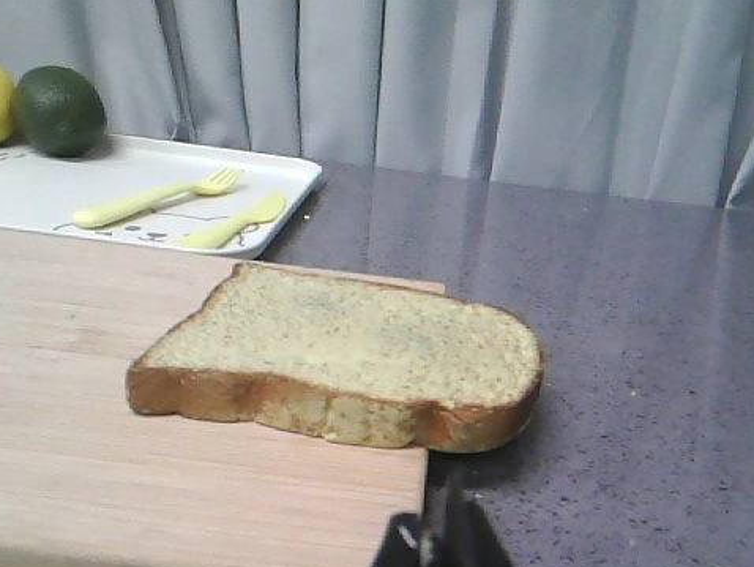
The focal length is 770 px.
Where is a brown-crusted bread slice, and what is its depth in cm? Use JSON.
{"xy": [357, 362], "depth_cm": 28.5}
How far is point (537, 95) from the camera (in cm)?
69.4
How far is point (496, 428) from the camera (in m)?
0.268
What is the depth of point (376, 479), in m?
0.250
